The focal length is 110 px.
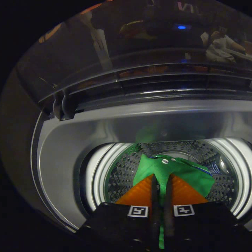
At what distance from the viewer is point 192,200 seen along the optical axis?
0.209ft

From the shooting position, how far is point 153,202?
75 mm

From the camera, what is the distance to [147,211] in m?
0.06

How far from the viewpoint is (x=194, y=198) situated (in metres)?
0.07

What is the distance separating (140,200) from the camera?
0.08 metres

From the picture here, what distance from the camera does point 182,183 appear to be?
9.7 centimetres

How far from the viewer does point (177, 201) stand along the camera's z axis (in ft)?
0.23

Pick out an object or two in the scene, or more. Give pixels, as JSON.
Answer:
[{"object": "washing machine drum", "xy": [123, 171]}, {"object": "green garment", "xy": [176, 173]}]

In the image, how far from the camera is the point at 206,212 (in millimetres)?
39
